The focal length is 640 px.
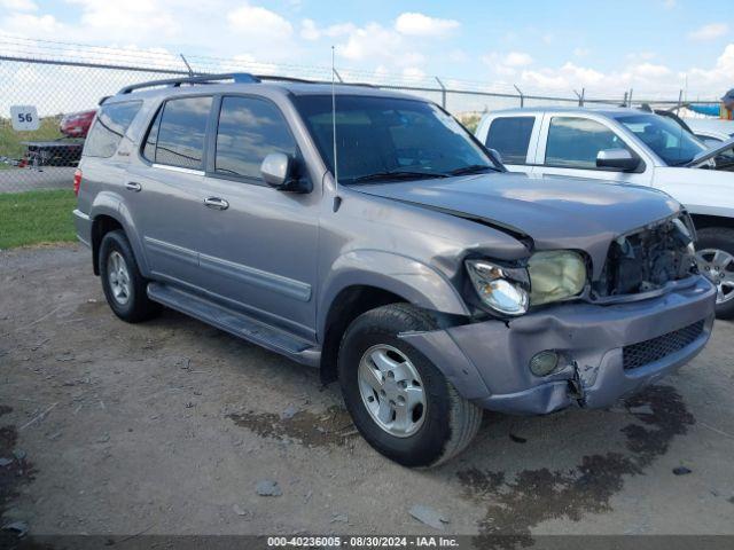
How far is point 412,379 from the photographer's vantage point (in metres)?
3.08

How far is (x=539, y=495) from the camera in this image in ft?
9.80

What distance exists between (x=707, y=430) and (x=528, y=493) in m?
1.30

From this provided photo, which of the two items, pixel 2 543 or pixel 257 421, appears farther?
pixel 257 421

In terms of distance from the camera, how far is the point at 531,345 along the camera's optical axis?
2703 millimetres

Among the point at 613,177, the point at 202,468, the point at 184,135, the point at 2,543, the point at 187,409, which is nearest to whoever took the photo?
the point at 2,543

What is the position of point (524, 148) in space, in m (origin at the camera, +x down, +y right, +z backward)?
(-1.31, 1.63, -6.64)

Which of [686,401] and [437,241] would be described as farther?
[686,401]

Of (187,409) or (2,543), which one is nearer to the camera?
(2,543)

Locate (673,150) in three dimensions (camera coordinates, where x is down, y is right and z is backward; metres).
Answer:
(-1.16, 2.87, -6.00)

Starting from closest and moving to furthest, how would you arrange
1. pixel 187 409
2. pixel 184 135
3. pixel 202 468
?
pixel 202 468 → pixel 187 409 → pixel 184 135

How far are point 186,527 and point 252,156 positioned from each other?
216 cm

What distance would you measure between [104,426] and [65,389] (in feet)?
2.25

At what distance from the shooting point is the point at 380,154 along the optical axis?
380 centimetres

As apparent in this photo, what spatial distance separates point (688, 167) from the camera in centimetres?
555

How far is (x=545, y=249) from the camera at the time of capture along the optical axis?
279 centimetres

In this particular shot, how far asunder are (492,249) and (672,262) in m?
1.24

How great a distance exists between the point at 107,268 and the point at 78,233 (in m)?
0.63

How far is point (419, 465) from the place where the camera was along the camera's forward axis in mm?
3102

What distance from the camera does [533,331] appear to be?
2695 millimetres

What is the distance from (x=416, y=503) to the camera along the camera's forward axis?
294cm

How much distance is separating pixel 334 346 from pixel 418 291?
82 centimetres

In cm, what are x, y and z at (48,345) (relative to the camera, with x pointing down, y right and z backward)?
(54, -244, -492)
